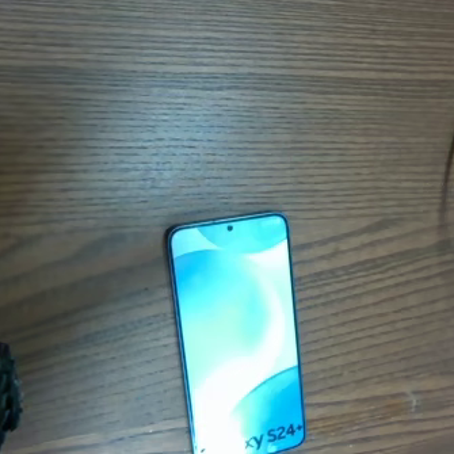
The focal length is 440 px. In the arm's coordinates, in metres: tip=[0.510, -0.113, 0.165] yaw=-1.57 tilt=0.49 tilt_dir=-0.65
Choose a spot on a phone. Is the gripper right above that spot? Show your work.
Phone: pixel (229, 252)
Spot straight below the gripper: (138, 248)
Error right in the picture ≈ 0.052 m
Error up in the picture ≈ -0.003 m
Picture right, in the arm's axes = (cos(yaw), sin(yaw)) = (cos(-1.57), sin(-1.57)) = (0.001, -1.000)
Picture up, in the arm's axes = (-sin(yaw), cos(yaw)) = (1.000, 0.001)
Move = error right × picture right + error up × picture up = 0.052 × (0.001, -1.000) + (-0.003) × (1.000, 0.001) = (-0.003, -0.052) m
New position = tip + move = (0.510, -0.113) + (-0.003, -0.052) = (0.507, -0.165) m
Distance to move = √((-0.003)² + (-0.052)²) = 0.052 m
Lined up (within 0.02 m)? 0.052 ≥ 0.02, so no
